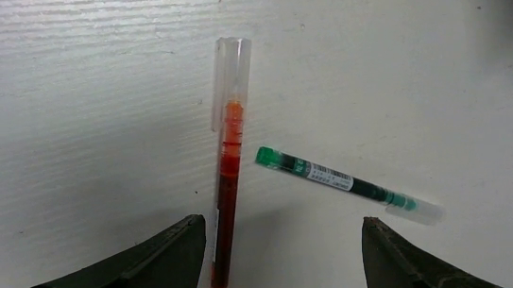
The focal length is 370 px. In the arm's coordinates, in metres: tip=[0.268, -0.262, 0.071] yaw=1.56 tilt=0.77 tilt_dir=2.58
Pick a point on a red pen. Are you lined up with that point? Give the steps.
Red pen: at (233, 51)
Spot straight below the gripper: (239, 192)
Error right in the picture ≈ -0.002 m
Error up in the picture ≈ 0.071 m
Picture right, in the arm's axes = (cos(yaw), sin(yaw)) = (cos(1.56), sin(1.56)) = (0.011, 1.000)
Picture up, in the arm's axes = (-sin(yaw), cos(yaw)) = (-1.000, 0.011)
Move = error right × picture right + error up × picture up = -0.002 × (0.011, 1.000) + 0.071 × (-1.000, 0.011) = (-0.071, -0.001) m
New position = tip + move = (0.268, -0.262) + (-0.071, -0.001) = (0.197, -0.263) m
Length of the move = √((-0.071)² + (-0.001)²) = 0.071 m
Lined up (within 0.02 m)? 0.071 ≥ 0.02, so no
